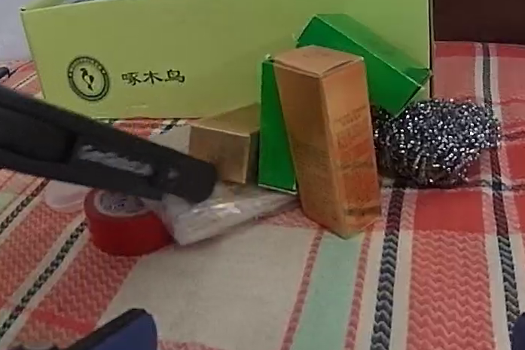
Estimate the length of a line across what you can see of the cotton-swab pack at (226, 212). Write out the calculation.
Real span ≈ 2.3 cm
Edges: (219, 183), (232, 232)
Span in the image = √((232 - 219)² + (232 - 183)²) = 51 px
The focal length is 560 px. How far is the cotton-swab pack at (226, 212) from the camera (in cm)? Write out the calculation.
Distance = focal length · real span / span in the image = 560 · 2.3 / 51 = 25.3 cm
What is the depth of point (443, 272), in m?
0.22
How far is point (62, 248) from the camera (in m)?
0.25
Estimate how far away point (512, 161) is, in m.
0.29
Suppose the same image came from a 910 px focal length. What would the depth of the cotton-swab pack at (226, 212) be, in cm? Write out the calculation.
Distance = focal length · real span / span in the image = 910 · 2.3 / 51 = 41.0 cm
